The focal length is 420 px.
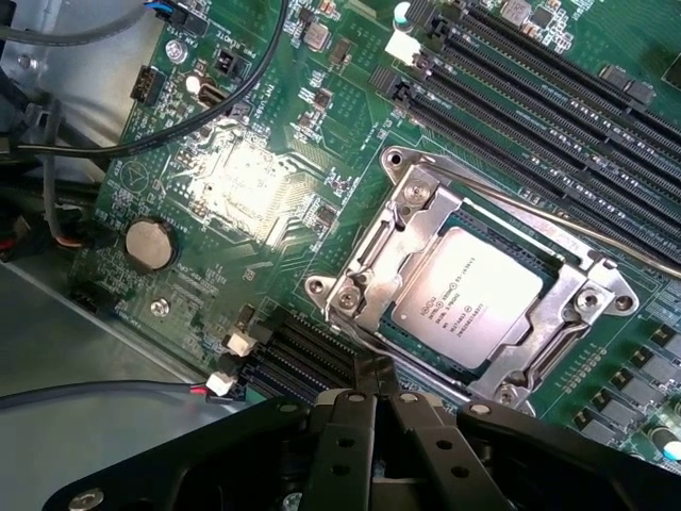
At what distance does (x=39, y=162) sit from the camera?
0.19 m

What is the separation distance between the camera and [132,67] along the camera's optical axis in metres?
0.17

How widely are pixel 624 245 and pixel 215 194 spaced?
14.5 cm

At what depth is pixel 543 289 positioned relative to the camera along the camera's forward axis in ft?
0.47

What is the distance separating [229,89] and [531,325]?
134 millimetres

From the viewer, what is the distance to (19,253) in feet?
0.49

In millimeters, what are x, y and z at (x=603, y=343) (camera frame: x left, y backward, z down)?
(-94, -148, 30)

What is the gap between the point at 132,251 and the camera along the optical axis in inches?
6.61

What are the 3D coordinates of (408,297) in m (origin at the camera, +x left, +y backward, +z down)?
(-0.024, -0.149, 0.013)

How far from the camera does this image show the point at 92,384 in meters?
0.15

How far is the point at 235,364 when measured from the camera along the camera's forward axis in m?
0.16

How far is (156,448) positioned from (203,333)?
9.4cm

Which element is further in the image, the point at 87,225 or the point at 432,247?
the point at 87,225

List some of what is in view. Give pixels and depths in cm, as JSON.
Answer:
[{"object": "cpu", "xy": [466, 298], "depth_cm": 14.5}, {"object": "thin metal lever", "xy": [531, 212], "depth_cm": 12.2}, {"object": "green motherboard", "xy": [351, 118], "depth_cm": 14.5}]

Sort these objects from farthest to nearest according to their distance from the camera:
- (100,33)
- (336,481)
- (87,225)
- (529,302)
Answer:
1. (87,225)
2. (529,302)
3. (100,33)
4. (336,481)

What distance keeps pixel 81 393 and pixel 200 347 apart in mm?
47

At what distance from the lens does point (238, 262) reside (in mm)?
166
